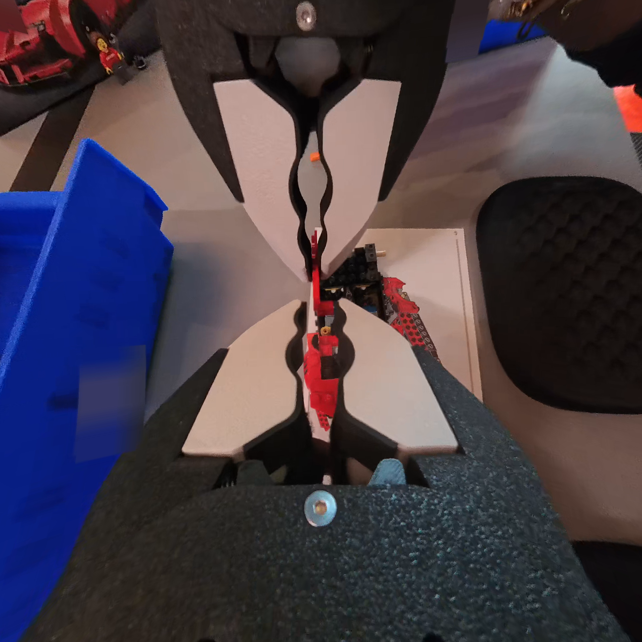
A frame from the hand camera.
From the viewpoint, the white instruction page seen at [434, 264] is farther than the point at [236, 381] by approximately 14 centimetres.
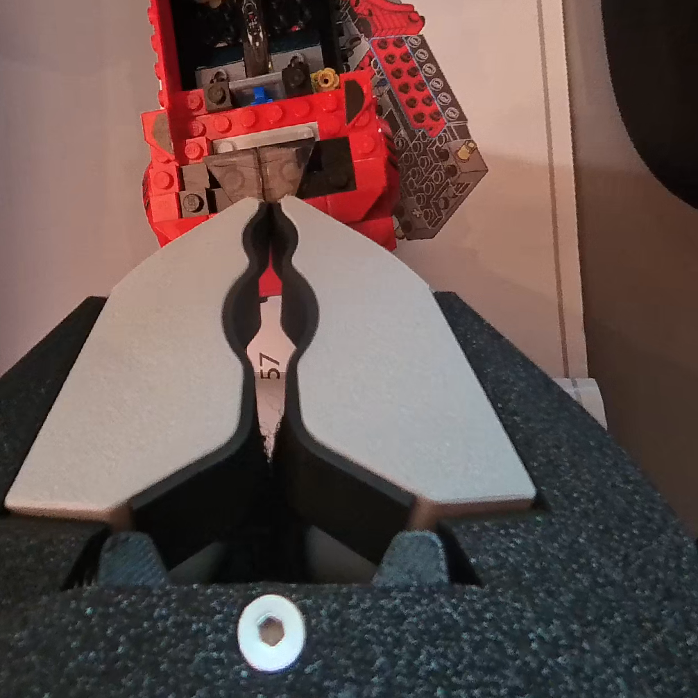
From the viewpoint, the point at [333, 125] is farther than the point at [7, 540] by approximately 9 centimetres.
